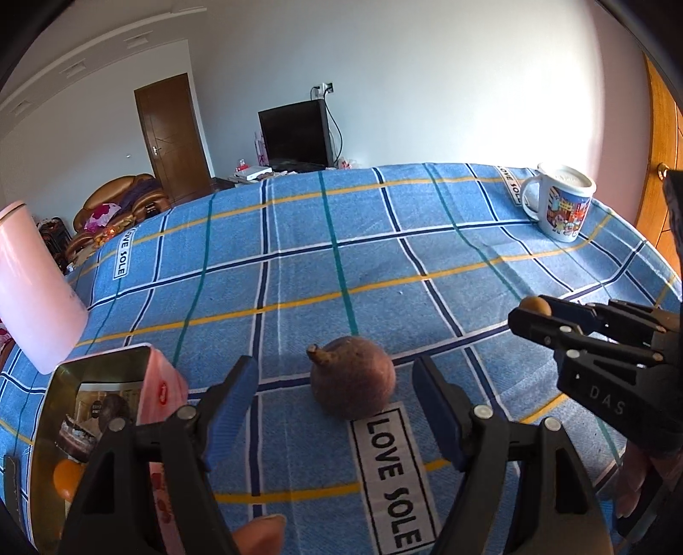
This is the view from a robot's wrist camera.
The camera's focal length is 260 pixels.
Prompt: How much further away from here is the spot at pixel [308, 166] than the spot at pixel [488, 117]?
Response: approx. 79 centimetres

Prompt: Camera distance of the spot at pixel [229, 476]?
Response: approx. 12 centimetres

Prompt: Who is nearer to the camera, the spot at pixel [247, 201] or the spot at pixel [400, 433]?
Response: the spot at pixel [400, 433]

Prompt: Which is closer: the spot at pixel [483, 425], the spot at pixel [197, 300]?
Response: the spot at pixel [483, 425]

Prompt: What's the straight distance from the spot at pixel [488, 117] over to the spot at pixel [197, 300]?
Response: approx. 120 centimetres

